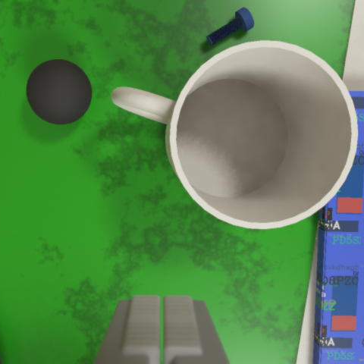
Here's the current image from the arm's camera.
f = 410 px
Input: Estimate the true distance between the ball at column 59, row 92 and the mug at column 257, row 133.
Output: 140 mm
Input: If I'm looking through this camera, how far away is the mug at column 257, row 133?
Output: 296 mm
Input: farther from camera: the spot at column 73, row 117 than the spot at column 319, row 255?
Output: no
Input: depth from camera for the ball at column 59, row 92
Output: 247 mm
